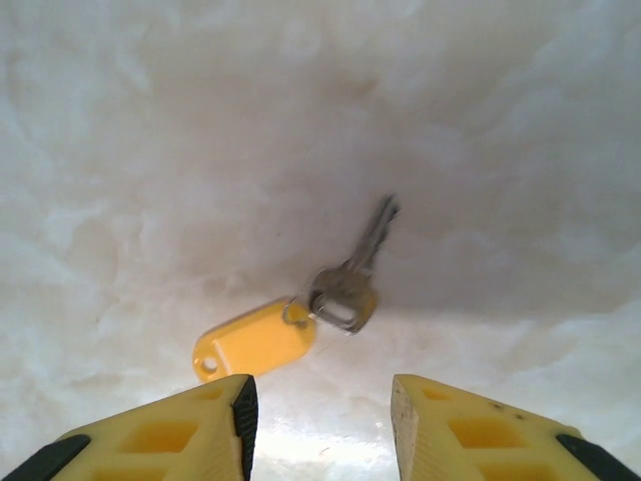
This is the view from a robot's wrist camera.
Prompt: Looking at this photo, what's the depth of the key? A rough figure will do.
Response: I'd estimate 6 inches.

Prompt: Say the depth of pixel (x=478, y=203). A rough figure will do.
Response: That's 6 inches.

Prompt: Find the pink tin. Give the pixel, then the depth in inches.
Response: This photo doesn't show any pink tin.

